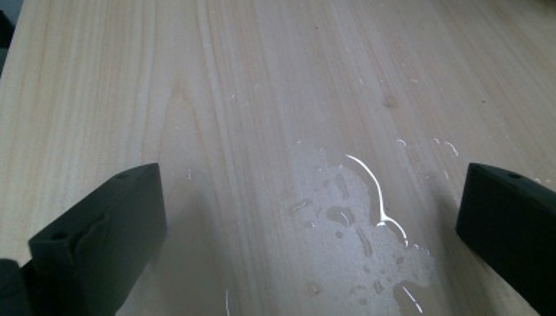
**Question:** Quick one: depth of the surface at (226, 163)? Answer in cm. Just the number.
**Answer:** 10.8

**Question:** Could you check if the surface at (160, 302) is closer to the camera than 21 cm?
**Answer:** yes

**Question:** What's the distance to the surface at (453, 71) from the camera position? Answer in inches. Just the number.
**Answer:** 4.9

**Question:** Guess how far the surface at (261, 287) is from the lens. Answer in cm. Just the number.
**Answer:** 9.0

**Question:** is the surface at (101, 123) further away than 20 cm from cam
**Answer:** no

